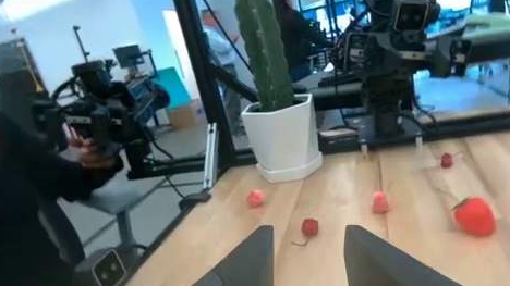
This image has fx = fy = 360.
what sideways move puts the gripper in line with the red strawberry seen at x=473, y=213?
Right by 205 mm

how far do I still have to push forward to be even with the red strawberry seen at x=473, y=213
259 mm

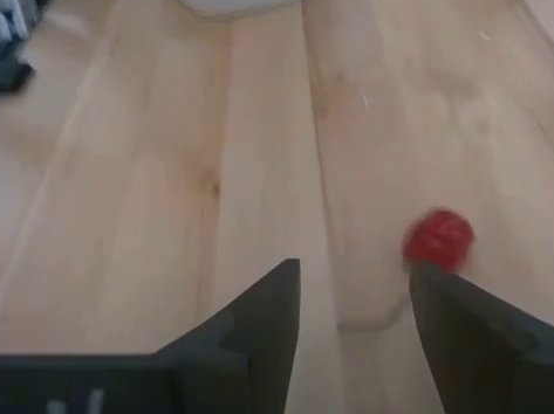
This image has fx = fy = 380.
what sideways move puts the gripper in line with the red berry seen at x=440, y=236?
Right by 29 mm

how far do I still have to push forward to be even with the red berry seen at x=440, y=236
23 mm

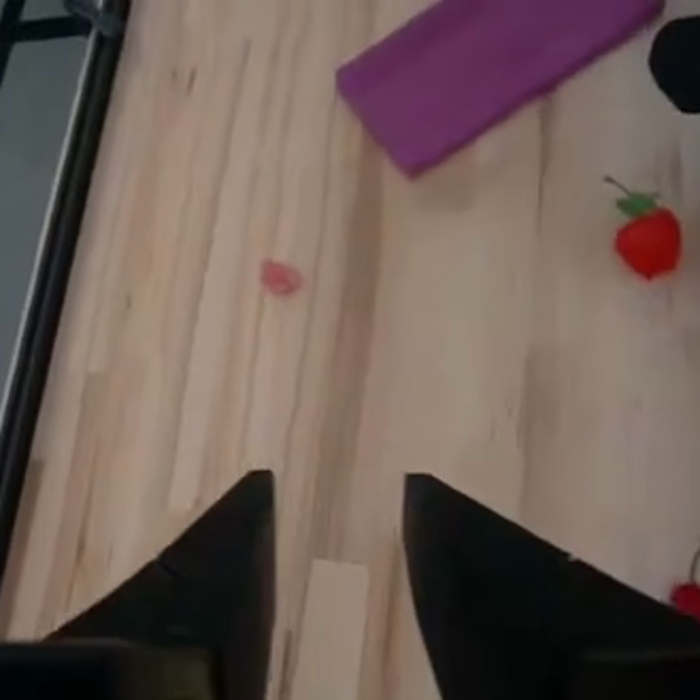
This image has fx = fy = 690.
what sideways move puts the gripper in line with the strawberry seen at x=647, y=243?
Right by 230 mm

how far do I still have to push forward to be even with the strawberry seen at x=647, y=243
356 mm

